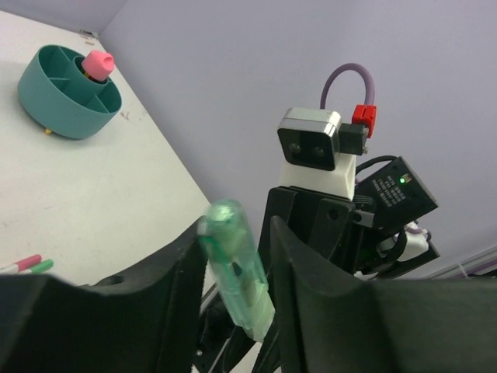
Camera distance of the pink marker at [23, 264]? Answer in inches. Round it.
~15 in

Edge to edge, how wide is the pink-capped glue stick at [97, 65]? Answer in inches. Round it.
~2 in

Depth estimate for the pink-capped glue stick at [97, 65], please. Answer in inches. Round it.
~19 in

